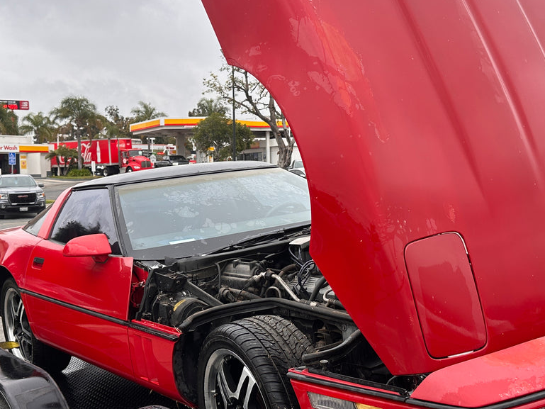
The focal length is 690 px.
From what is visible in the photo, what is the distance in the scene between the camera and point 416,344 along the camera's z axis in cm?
203

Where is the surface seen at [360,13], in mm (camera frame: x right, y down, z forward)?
(298, -649, 2338)

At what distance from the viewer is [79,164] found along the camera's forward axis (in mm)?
77409

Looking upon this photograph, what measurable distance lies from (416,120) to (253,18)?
678mm

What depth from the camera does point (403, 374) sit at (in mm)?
2047

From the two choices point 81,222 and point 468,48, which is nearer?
point 468,48

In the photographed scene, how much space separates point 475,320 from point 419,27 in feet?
3.37

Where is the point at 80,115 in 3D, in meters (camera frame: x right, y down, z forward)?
(-20.42, -9.42, 73.33)

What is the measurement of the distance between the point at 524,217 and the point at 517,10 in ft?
2.97

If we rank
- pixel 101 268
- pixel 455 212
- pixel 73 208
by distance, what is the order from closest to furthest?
pixel 455 212 < pixel 101 268 < pixel 73 208

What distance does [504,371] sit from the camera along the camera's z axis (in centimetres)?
193

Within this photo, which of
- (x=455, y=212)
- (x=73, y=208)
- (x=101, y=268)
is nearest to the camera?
(x=455, y=212)

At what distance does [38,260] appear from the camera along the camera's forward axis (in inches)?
176

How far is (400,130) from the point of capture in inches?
87.0

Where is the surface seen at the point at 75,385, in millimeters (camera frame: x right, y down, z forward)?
(-1206, 1111, 4207)

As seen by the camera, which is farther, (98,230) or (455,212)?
(98,230)

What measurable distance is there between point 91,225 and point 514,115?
266cm

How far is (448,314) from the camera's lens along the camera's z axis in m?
2.07

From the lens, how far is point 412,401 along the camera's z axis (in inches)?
75.8

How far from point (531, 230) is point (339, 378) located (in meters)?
0.79

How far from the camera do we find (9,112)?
74100 mm

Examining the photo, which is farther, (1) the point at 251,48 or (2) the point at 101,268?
(2) the point at 101,268

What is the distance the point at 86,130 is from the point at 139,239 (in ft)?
252
